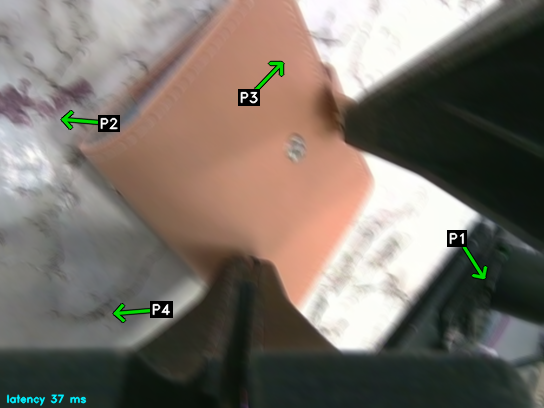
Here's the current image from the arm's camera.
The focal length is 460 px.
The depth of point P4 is 14 centimeters.
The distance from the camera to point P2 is 11 centimeters.
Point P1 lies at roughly 40 centimeters from the camera.
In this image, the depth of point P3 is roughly 14 centimeters.
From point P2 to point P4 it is 6 centimeters.
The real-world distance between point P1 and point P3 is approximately 33 centimeters.
